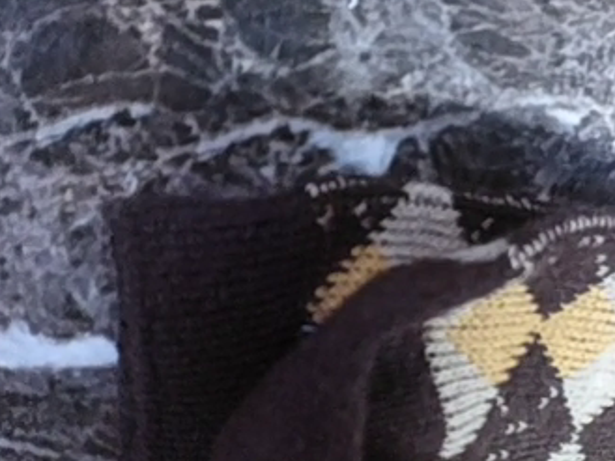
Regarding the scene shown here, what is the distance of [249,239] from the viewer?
80 millimetres

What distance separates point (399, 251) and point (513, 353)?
22 mm

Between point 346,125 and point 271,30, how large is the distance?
16 mm

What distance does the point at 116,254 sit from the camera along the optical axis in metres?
0.079

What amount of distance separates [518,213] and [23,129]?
0.067m

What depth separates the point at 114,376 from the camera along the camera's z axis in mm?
84

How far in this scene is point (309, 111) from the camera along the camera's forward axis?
79mm

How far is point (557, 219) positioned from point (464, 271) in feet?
0.049

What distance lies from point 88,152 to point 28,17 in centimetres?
1.8

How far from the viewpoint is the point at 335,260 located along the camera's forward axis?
3.24 inches

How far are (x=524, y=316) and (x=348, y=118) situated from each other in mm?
36

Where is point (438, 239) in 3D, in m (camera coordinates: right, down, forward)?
(0.017, 0.001, 0.084)

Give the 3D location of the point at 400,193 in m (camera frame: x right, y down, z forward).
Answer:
(0.012, -0.005, 0.082)

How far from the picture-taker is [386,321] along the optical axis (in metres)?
0.079

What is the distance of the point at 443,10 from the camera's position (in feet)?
0.261

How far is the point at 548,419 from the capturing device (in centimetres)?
9.2

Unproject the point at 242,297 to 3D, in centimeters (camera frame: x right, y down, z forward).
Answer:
(-0.8, 0.9, 8.2)

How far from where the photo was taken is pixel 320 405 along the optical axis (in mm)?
78
